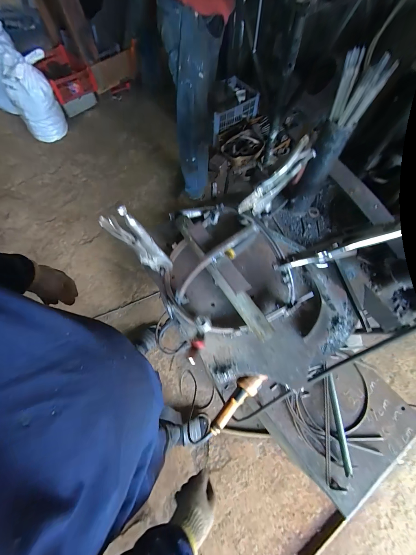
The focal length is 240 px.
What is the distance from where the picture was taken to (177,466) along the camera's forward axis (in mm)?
995

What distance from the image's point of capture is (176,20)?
842 mm

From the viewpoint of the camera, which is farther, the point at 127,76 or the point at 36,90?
the point at 127,76

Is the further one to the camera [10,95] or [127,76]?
[127,76]

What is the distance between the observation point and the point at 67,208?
5.032ft

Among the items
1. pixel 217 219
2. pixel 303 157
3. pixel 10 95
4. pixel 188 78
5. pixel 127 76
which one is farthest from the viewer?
pixel 127 76

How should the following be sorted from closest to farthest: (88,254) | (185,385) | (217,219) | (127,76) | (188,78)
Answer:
(217,219)
(188,78)
(185,385)
(88,254)
(127,76)

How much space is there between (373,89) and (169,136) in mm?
1696

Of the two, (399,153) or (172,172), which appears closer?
(399,153)

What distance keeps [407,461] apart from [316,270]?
3.845 feet

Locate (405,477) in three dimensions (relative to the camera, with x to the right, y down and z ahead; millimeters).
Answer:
(838, 849, 1010)

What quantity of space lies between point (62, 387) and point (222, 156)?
1.76 m

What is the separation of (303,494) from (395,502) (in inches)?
15.23

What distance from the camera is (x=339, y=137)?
15.93 inches

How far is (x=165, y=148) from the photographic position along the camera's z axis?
1.79 m

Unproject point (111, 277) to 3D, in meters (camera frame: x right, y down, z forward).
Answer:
(-0.559, 0.001, 1.375)

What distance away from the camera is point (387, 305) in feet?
1.64

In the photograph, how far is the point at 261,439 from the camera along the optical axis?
1051mm

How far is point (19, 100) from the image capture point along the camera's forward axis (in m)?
1.65

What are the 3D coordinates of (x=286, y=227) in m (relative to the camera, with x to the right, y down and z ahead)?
(0.185, -0.116, 0.557)

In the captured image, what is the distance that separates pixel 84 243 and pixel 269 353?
4.642 ft

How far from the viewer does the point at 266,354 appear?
412 mm

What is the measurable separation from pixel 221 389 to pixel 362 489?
64.3cm
